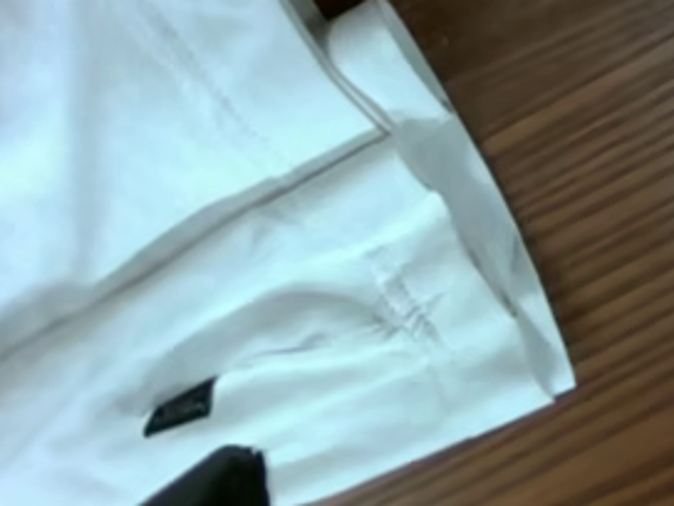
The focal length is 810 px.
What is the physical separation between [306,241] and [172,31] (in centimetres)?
5.3

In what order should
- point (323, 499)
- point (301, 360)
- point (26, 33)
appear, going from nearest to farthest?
point (26, 33), point (301, 360), point (323, 499)

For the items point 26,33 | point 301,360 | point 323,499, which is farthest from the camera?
point 323,499

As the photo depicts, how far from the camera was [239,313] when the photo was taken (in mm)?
198

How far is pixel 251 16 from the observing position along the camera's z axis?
171mm

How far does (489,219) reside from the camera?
7.52 inches

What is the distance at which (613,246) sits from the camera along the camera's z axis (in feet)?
0.662

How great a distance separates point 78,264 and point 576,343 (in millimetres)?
129

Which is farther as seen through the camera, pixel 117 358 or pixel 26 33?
pixel 117 358

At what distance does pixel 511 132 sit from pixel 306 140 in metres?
0.048

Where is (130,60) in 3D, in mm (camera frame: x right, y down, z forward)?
(-43, -41, 177)

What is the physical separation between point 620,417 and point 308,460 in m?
0.091

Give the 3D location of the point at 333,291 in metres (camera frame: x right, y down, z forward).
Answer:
(0.000, 0.009, 0.193)

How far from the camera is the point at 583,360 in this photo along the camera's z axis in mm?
221

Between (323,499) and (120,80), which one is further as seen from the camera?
(323,499)

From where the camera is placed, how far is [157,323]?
20.0 centimetres

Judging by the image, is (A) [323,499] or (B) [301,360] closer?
(B) [301,360]

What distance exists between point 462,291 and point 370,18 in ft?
0.220

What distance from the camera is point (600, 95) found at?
0.181 metres

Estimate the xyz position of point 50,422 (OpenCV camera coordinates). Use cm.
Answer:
(-6.8, 4.1, 21.7)

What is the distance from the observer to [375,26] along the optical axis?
162 millimetres

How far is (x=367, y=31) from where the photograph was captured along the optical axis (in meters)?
0.164

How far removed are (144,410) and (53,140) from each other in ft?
0.229
